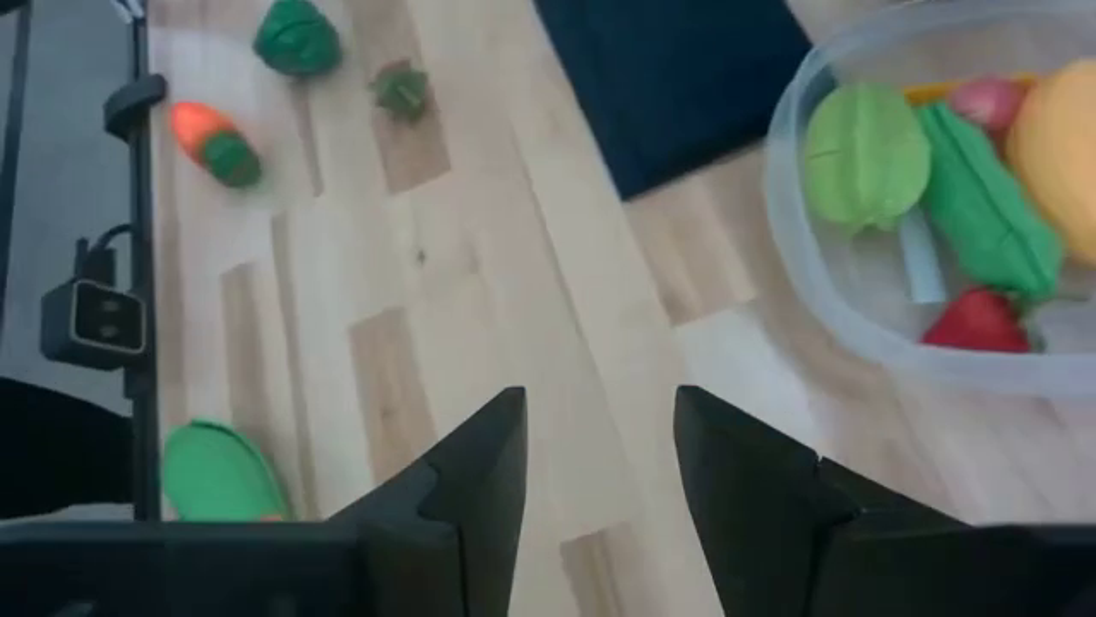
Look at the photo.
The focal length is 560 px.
[INFO] farther from viewpoint the produce @ <865, 151> vs the orange toy carrot @ <211, 139>: The orange toy carrot
[INFO] object length the orange toy carrot @ <211, 139>: 0.080 meters
[INFO] grip width for the orange toy carrot @ <211, 139>: 0.035 meters
[INFO] Distance (the orange toy carrot @ <211, 139>, the produce @ <865, 151>): 0.386 meters
